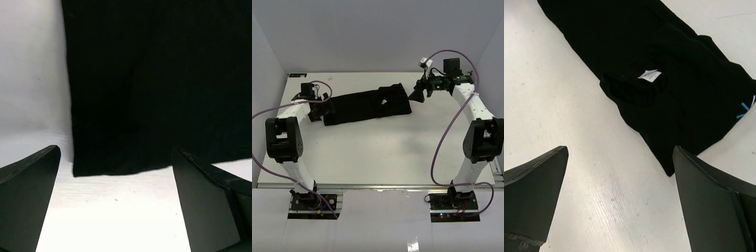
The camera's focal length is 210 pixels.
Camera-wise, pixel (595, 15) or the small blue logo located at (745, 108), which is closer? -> the small blue logo located at (745, 108)
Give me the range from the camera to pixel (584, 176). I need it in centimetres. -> 35.5 cm
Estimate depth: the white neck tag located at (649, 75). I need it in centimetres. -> 33.9 cm
